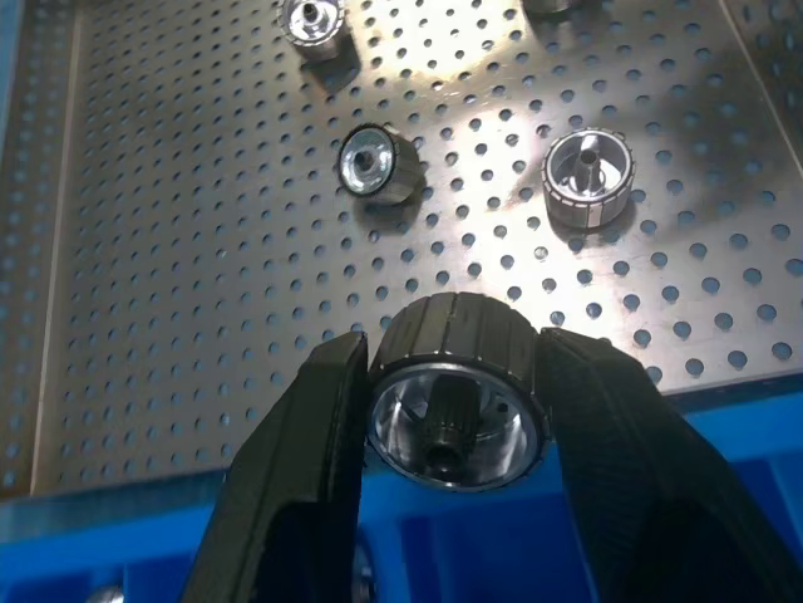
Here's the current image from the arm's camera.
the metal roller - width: 3.0 cm.
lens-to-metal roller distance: 9.2 cm.
